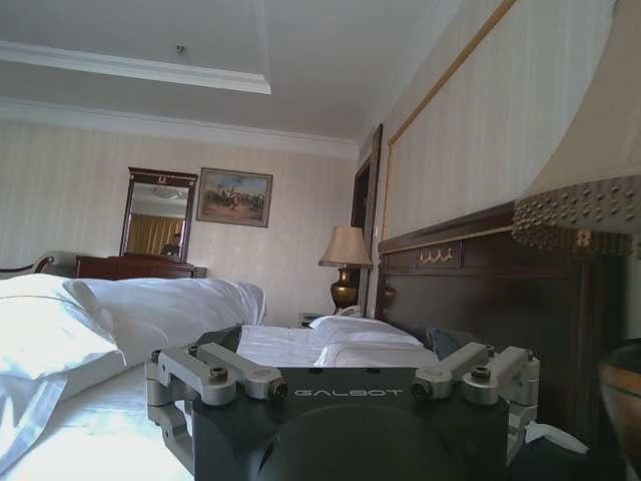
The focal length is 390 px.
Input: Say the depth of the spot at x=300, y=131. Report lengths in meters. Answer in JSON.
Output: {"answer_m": 4.20}
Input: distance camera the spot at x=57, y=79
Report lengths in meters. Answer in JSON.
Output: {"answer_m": 3.47}
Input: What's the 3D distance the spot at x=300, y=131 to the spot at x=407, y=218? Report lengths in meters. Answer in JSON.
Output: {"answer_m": 2.31}
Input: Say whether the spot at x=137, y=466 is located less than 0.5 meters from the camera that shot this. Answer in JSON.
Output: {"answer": false}
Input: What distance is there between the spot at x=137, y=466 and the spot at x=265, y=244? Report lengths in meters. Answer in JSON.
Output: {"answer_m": 3.54}
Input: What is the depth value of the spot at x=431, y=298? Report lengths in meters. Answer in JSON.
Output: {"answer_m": 1.66}
